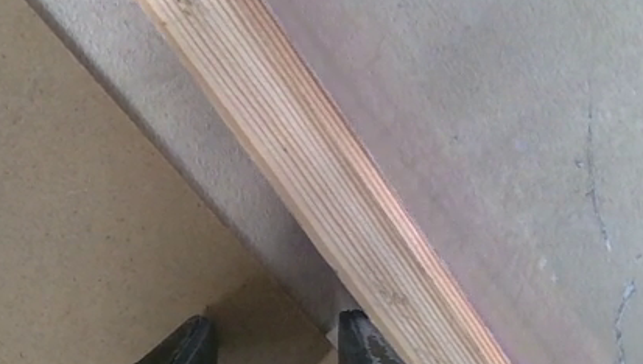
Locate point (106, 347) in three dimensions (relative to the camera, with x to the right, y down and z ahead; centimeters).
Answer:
(-4.8, 3.7, 14.8)

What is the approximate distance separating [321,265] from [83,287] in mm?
53

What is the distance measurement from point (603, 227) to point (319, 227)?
0.237ft

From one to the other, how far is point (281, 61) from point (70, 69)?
0.043 m

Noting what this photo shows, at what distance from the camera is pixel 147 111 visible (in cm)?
14.1

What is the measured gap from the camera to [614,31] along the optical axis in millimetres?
153

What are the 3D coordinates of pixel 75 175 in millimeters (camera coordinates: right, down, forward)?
(-52, -1, 140)

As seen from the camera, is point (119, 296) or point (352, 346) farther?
point (119, 296)

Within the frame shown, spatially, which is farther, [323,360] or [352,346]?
[323,360]

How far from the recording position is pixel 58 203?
0.460 ft

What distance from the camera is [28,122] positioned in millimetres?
136

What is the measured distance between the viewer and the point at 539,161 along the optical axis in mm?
156

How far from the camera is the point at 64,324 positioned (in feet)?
0.478

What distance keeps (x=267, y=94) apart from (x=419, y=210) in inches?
1.85

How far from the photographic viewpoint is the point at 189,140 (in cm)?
14.4

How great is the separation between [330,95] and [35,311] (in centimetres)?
8.0

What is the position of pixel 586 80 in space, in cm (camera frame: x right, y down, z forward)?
(6.0, -2.3, 15.4)

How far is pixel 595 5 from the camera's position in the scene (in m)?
0.151

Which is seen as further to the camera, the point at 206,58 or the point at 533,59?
the point at 533,59

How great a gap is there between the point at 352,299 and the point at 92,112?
70mm

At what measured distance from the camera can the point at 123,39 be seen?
13.8 centimetres
